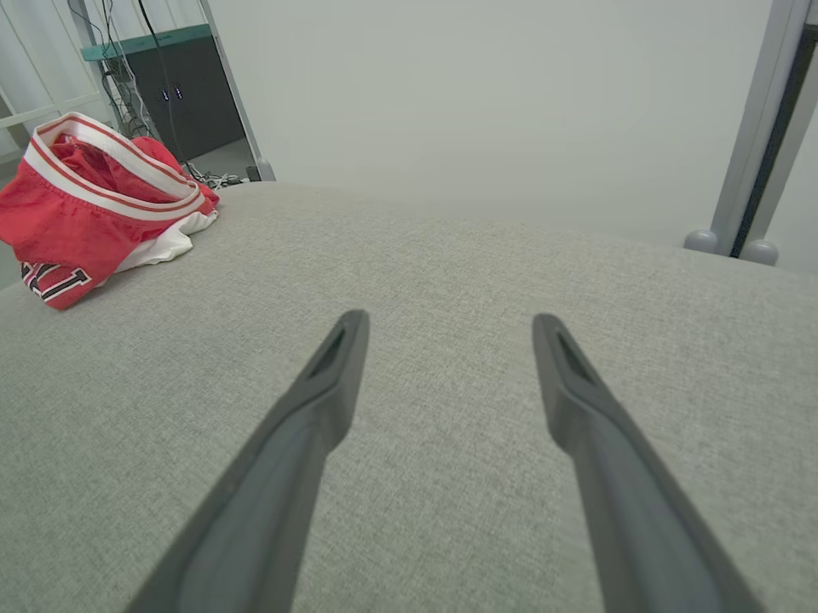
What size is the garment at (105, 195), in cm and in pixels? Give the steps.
True size ≈ 17.0 cm
Endpoints: (25, 283), (156, 141)
Apparent size = √((156 - 25)² + (283 - 141)²) = 193 px
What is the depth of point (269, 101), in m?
0.904
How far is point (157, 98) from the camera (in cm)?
166.6
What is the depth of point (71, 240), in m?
0.309
